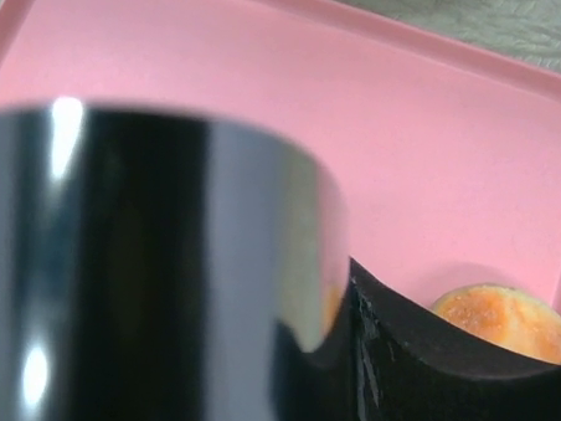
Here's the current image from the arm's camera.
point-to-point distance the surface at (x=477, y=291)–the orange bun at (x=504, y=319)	1.5 centimetres
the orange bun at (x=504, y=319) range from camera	21.3 centimetres
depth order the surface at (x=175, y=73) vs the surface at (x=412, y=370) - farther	The surface at (x=175, y=73)
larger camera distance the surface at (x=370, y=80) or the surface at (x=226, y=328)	The surface at (x=370, y=80)
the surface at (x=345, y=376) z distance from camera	8.6 centimetres
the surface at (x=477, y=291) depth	22.1 centimetres
